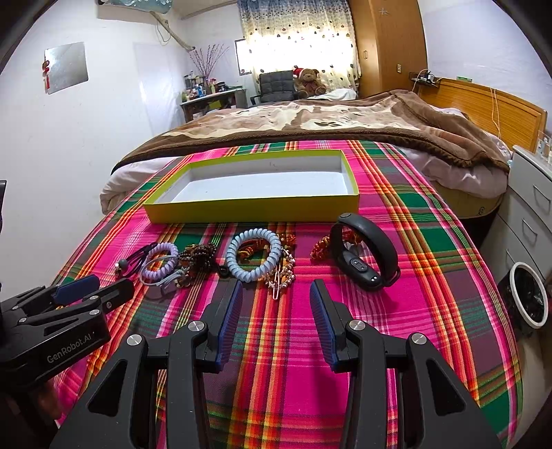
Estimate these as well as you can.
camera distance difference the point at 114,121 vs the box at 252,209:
93.2 cm.
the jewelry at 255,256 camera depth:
20.4 cm.
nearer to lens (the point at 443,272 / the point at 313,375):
The point at 313,375.
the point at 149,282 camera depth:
18.7 cm.
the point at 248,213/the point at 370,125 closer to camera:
The point at 248,213.
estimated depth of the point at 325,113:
115.6 cm.
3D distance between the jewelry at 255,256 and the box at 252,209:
5.5 cm.
